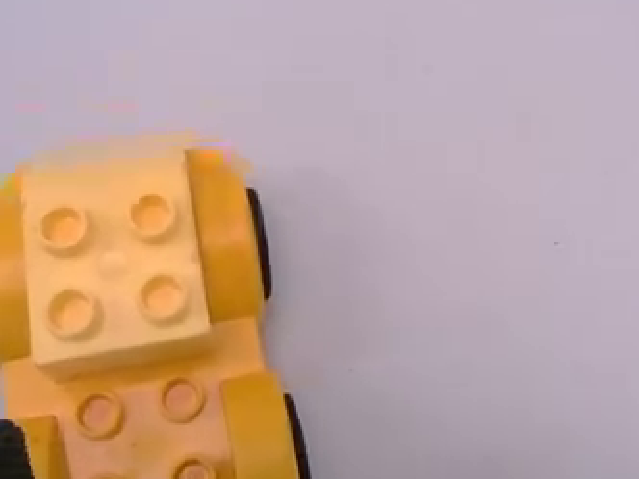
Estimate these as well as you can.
The point at x=339, y=97 — depth?
A) 30.5 cm
B) 20.7 cm
B
Need depth of the point at x=614, y=399 from the camera.
A) 18.7 cm
B) 5.4 cm
C) 10.1 cm
D) 34.9 cm
A
Estimate how far from the lens the point at x=614, y=403 is.
A) 18.7 cm
B) 26.5 cm
A
Which is the far one, the point at x=443, y=297 or the point at x=147, y=331?
A) the point at x=443, y=297
B) the point at x=147, y=331
A
depth from camera for the point at x=480, y=385
A) 58.7 cm
B) 10.4 cm
C) 18.5 cm
D) 33.0 cm
C
